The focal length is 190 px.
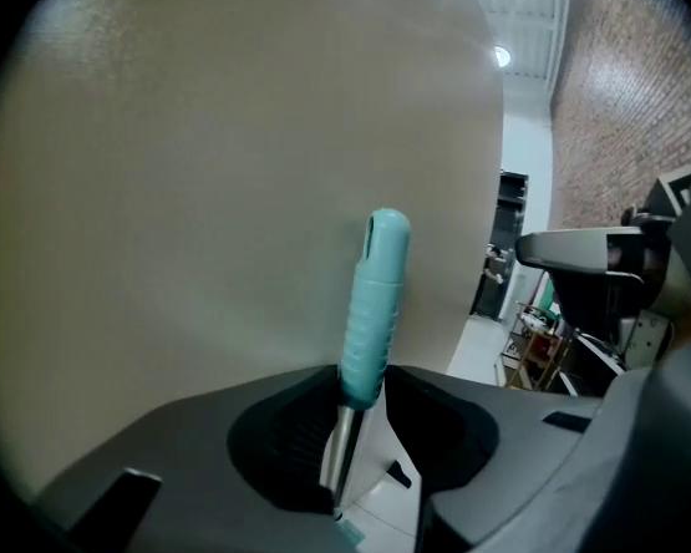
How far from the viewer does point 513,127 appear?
246.6cm

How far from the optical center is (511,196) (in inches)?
112.59

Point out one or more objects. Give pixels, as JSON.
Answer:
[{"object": "mop handle", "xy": [374, 305]}]

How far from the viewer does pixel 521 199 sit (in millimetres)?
2706

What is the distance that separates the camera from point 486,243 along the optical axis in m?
0.422

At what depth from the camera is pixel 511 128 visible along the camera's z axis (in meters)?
2.512

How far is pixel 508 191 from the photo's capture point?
2874 millimetres

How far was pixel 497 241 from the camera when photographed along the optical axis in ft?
10.444
